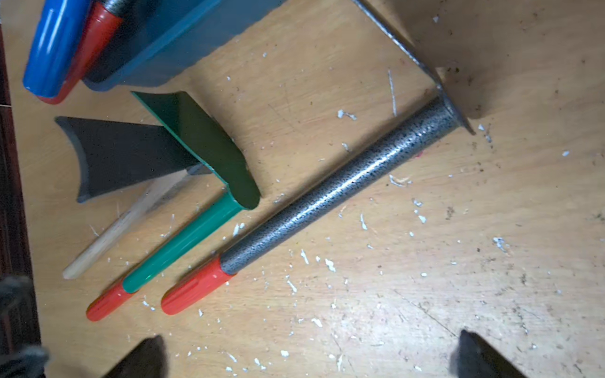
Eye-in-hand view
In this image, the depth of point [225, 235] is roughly 32.0 cm.
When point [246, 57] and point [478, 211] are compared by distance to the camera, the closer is point [478, 211].
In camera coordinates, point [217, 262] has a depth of 29.2 cm.
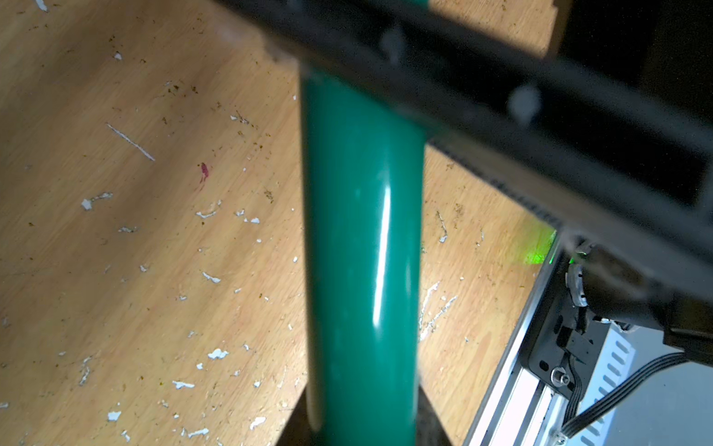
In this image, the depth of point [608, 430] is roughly 29.1 cm.
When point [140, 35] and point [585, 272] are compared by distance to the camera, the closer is point [140, 35].
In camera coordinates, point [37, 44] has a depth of 17.2 cm.
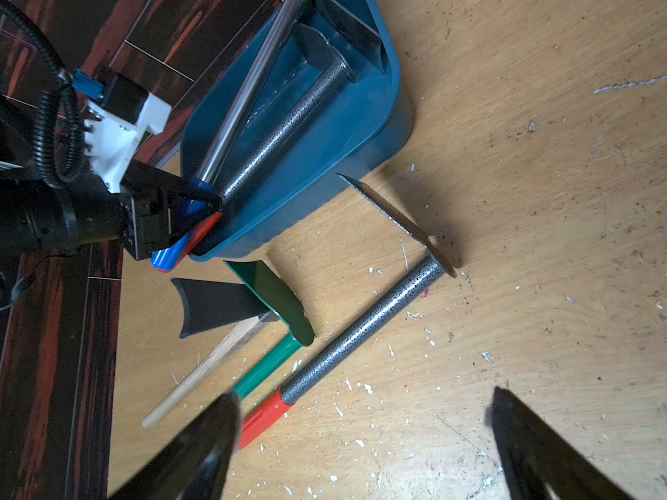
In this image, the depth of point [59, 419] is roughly 65.0 cm.
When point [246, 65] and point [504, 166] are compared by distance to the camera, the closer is point [504, 166].
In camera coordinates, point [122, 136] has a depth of 26.3 cm.
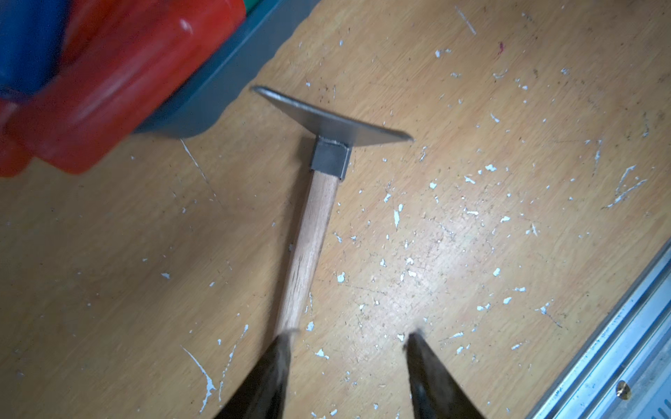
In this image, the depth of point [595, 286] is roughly 24.7 cm.
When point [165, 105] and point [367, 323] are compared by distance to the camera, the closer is point [165, 105].
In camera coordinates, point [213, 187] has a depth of 20.5 cm.
